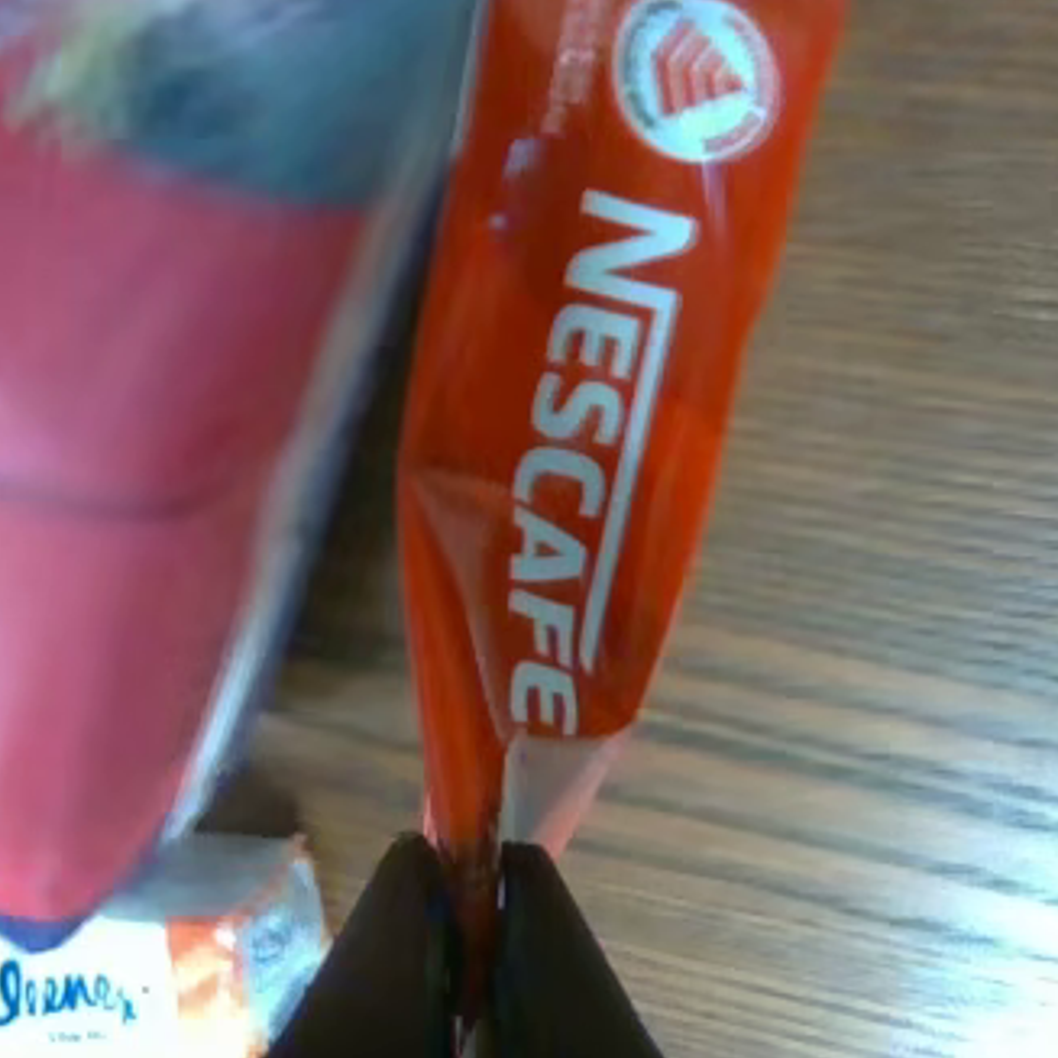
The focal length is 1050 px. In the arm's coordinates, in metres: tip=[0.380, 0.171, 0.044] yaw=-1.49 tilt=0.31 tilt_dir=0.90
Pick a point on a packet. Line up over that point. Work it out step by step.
Packet: at (658, 40)
Going straight down, the gripper lands at: (528, 742)
Error right in the picture ~ 0.011 m
Error up in the picture ~ 0.079 m
Picture right, in the arm's axes = (cos(yaw), sin(yaw)) = (cos(-1.49), sin(-1.49)) = (0.081, -0.997)
Picture up, in the arm's axes = (-sin(yaw), cos(yaw)) = (0.997, 0.081)
Move = error right * picture right + error up * picture up = 0.011 * (0.081, -0.997) + 0.079 * (0.997, 0.081) = (0.080, -0.005) m
Target = tip + move = (0.380, 0.171) + (0.080, -0.005) = (0.460, 0.166) m
Length of the move = sqrt(0.080**2 + (-0.005)**2) = 0.080 m
Lined up before the move (within 0.02 m)? 0.080 >= 0.02, so no
